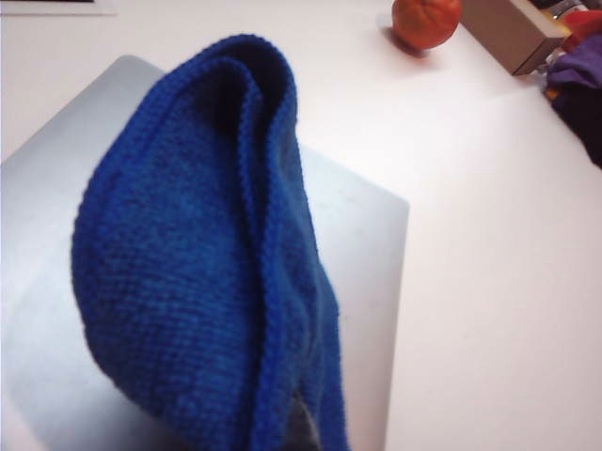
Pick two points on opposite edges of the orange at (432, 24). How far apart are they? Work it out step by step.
Real size ≈ 7.5 cm
Opposite edges: (393, 24), (457, 24)
Apparent size = 457 - 393 = 64 px
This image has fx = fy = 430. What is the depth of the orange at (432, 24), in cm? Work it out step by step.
Distance = focal length · real size / apparent size = 430 · 7.5 / 64 = 50.4 cm
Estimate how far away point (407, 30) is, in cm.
52.2
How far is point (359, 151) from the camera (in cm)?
37.9
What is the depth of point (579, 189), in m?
0.522
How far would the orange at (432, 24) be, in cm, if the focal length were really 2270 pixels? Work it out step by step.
Distance = focal length · real size / apparent size = 2270 · 7.5 / 64 = 266.0 cm
